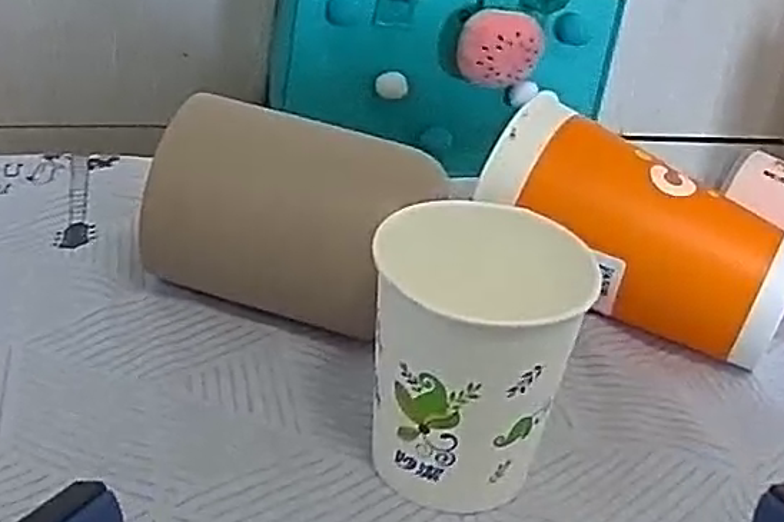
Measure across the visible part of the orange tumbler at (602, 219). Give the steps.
Physical span ≈ 13.6 cm
Edge pixels: (491, 154), (780, 322)
Span in the image = sqrt((780 - 491)^2 + (322 - 154)^2) = 334 px
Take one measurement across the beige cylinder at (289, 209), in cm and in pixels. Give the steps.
Physical span ≈ 7.3 cm
Edge pixels: (260, 309), (315, 122)
Span in the image = sqrt((315 - 260)^2 + (309 - 122)^2) = 195 px
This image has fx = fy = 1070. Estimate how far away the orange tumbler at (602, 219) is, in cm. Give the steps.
Distance from the camera = focal length * physical span / span in the image = 1070 * 13.6 / 334 = 43.6 cm
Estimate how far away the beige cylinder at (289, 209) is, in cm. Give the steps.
Distance from the camera = focal length * physical span / span in the image = 1070 * 7.3 / 195 = 40.1 cm
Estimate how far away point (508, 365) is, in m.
0.29
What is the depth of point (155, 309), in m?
0.40
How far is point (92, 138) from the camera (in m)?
1.03
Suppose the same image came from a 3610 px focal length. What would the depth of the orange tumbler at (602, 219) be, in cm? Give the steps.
Distance from the camera = focal length * physical span / span in the image = 3610 * 13.6 / 334 = 147.0 cm
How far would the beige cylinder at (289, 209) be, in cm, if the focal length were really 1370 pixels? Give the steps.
Distance from the camera = focal length * physical span / span in the image = 1370 * 7.3 / 195 = 51.3 cm
